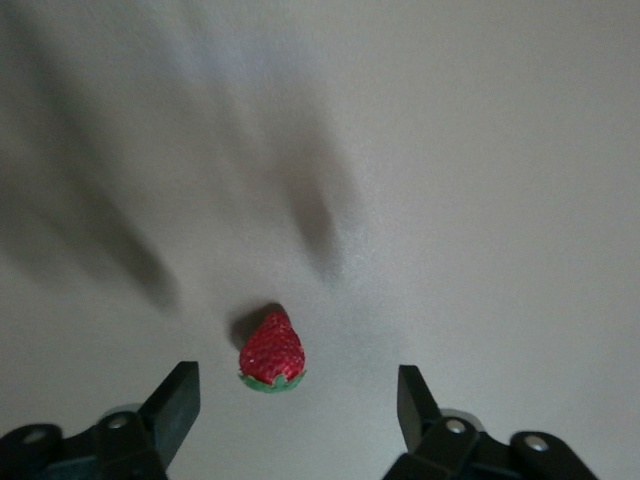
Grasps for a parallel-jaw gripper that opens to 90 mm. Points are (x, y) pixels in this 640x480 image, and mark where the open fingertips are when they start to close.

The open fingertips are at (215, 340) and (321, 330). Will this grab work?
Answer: Yes

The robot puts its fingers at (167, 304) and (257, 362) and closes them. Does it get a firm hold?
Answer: No

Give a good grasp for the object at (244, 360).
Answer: [[213, 352], [321, 332]]

